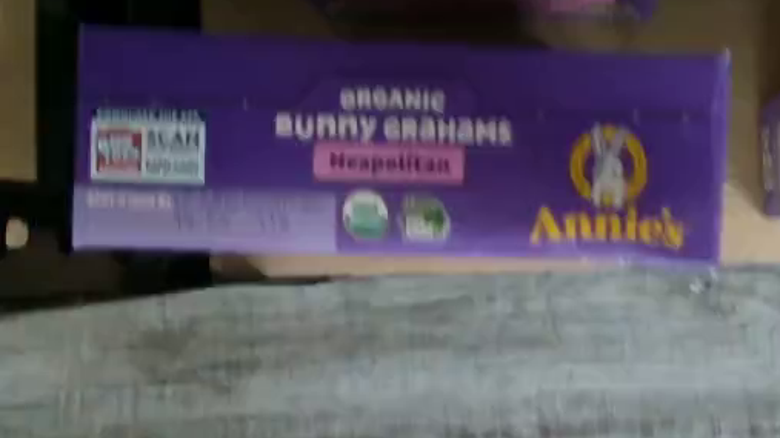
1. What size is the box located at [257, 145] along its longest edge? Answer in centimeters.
13.5 cm.
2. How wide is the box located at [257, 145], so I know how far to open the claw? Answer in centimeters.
4.4 cm.
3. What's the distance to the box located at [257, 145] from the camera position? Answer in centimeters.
19.4 cm.
